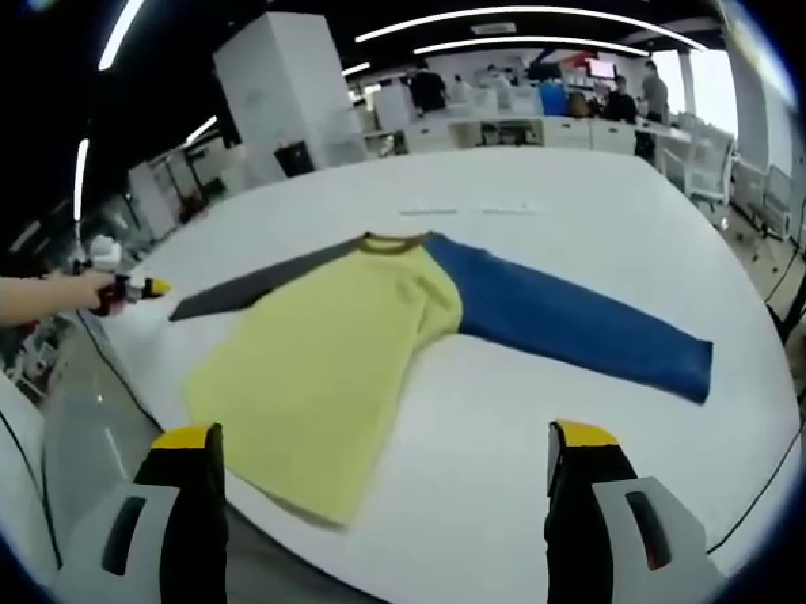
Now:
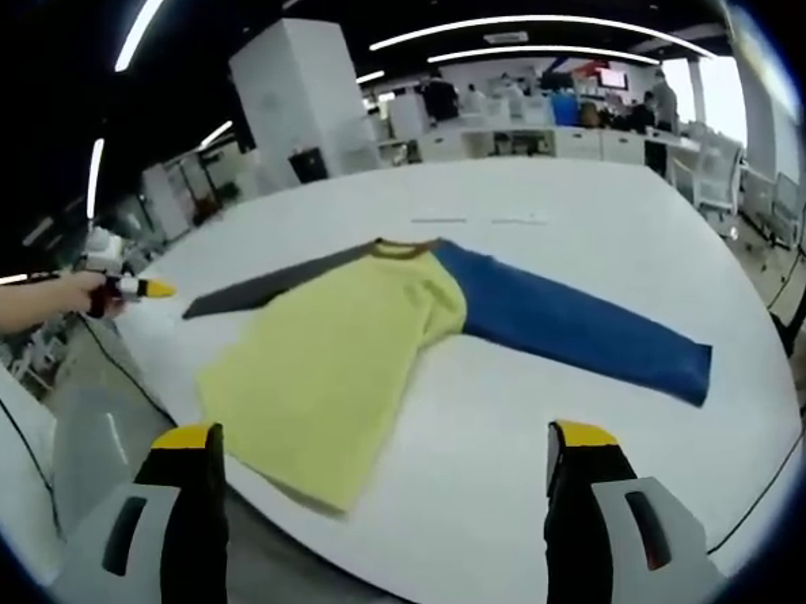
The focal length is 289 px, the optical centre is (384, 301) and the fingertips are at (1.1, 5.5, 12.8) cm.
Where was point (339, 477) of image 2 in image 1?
[336, 484]
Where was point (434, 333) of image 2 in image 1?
[429, 332]
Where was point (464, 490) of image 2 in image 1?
[466, 497]
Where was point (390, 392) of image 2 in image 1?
[385, 394]
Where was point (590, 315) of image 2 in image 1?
[588, 311]
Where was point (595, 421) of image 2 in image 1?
[595, 421]
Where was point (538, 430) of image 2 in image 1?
[538, 432]
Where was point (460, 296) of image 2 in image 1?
[455, 293]
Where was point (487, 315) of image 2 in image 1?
[484, 313]
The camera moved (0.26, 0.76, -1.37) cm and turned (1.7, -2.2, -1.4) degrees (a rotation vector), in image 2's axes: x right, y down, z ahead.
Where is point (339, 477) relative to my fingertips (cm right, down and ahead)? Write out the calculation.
In image 1: (336, 484)
Lens distortion: too large to triangulate
Depth by eye ~ 20.5 cm
Right of the camera ~ -3.8 cm
Down from the camera ~ 14.6 cm
Offset = (right, down, depth) - fingertips = (-3.8, 14.6, 20.5) - (1.1, 5.5, 12.8) = (-4.9, 9.1, 7.7) cm
Would the fingertips close on that exact spot? no
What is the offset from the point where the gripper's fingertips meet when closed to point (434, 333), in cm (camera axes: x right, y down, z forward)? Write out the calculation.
In image 1: (429, 332)
Lens distortion: small
With the camera's turn undone = (429, 332) rotated by (-1.7, 2.2, 1.4) degrees = (440, 342)
Parallax in y = 342 - 333 = 9 px, too small to triangulate
Depth by eye ~ 31.2 cm
Right of the camera = (x - centre x) * depth / focal length = (434 - 384) * 31.2 / 289 = 5.4 cm
Down from the camera = (y - centre y) * depth / focal length = (333 - 301) * 31.2 / 289 = 3.5 cm
Offset = (right, down, depth) - fingertips = (5.4, 3.5, 31.2) - (1.1, 5.5, 12.8) = (4.3, -2.0, 18.4) cm
Would the fingertips close on that exact spot? no
